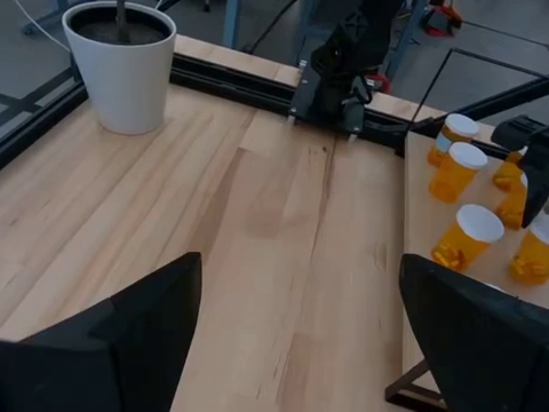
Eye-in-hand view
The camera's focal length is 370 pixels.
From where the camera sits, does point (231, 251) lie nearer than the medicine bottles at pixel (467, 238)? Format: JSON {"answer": false}
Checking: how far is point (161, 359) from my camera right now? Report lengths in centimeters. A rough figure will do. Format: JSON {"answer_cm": 8}
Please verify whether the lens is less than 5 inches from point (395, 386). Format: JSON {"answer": false}
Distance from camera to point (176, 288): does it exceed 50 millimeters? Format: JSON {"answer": true}
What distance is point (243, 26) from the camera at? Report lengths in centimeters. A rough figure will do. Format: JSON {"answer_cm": 288}
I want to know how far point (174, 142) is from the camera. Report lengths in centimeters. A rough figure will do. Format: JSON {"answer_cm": 54}
